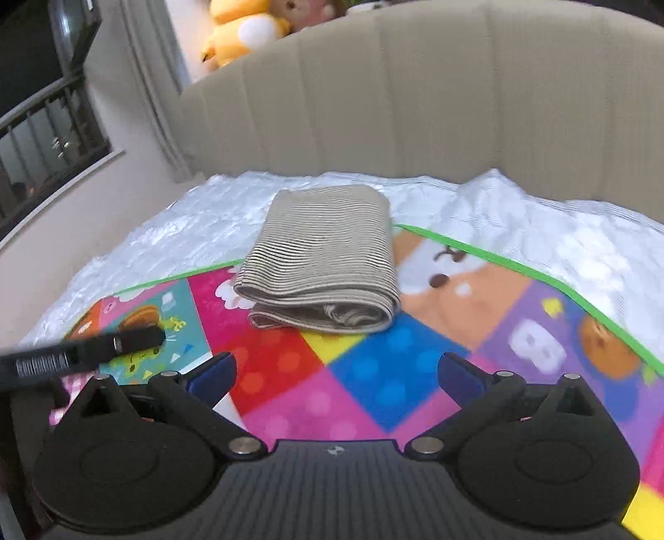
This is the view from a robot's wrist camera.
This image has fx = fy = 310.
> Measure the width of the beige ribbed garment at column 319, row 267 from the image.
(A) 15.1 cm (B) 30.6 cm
(A) 15.1 cm
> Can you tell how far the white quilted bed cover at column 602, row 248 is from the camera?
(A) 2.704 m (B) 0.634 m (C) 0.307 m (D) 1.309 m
(C) 0.307 m
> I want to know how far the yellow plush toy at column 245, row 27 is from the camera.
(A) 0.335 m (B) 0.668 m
(B) 0.668 m
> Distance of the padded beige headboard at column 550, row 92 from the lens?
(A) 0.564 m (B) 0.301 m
(B) 0.301 m
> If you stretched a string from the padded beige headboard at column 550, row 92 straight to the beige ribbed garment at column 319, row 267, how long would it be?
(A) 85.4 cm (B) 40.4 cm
(B) 40.4 cm
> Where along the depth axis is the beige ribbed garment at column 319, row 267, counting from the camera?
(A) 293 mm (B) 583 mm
(A) 293 mm
